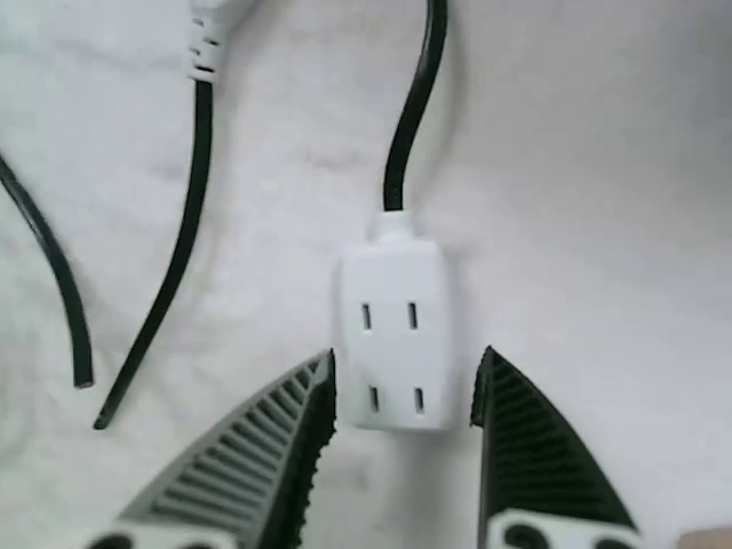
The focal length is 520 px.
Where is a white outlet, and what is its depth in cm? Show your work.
Location: (395, 332)
Opposite edges: (396, 212), (396, 428)
Size in pixels = 428 - 212 = 216 px
Actual size ≈ 6.3 cm
Depth = focal length * actual size / size in pixels = 520 * 6.3 / 216 = 15.2 cm
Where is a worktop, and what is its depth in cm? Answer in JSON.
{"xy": [594, 170], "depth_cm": 12.7}
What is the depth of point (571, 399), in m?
0.137
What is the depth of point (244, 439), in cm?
9.7
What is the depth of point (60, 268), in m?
0.184
